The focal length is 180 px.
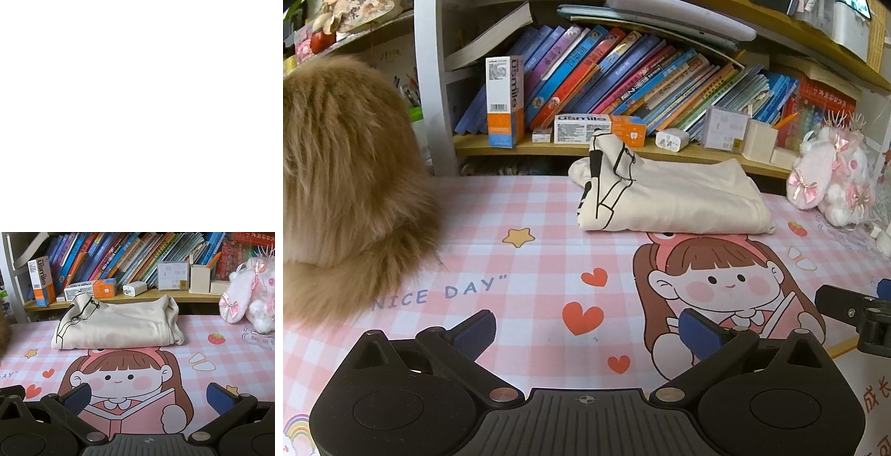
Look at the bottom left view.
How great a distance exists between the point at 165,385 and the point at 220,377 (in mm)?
89

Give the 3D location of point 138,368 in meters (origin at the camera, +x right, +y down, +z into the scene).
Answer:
(0.002, 0.040, 0.293)

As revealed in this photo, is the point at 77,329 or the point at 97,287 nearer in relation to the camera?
the point at 77,329

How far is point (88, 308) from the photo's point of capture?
0.399 metres

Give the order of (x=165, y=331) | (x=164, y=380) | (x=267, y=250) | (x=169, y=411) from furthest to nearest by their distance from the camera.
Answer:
1. (x=267, y=250)
2. (x=165, y=331)
3. (x=164, y=380)
4. (x=169, y=411)

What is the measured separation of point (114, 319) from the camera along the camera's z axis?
1.135ft

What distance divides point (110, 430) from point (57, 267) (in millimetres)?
482

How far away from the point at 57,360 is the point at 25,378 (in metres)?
0.075

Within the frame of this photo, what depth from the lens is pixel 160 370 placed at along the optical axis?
0.284 metres

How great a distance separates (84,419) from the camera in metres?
0.219

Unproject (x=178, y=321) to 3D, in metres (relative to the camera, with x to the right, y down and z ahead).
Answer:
(0.096, -0.053, 0.411)

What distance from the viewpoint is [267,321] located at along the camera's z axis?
0.306 m

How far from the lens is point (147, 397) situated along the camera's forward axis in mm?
243

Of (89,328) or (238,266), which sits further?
(238,266)

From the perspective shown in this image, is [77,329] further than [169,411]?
Yes

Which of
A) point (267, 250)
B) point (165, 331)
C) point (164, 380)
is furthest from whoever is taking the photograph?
point (267, 250)

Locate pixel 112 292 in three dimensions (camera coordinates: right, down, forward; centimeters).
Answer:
(-6.6, -13.4, 46.1)

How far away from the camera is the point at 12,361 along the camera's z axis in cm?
33.4

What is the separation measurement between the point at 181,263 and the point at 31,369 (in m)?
0.426

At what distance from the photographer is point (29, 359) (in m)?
0.337

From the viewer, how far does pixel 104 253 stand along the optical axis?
0.444 m

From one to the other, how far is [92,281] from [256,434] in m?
0.513

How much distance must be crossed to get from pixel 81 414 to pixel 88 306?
255 mm
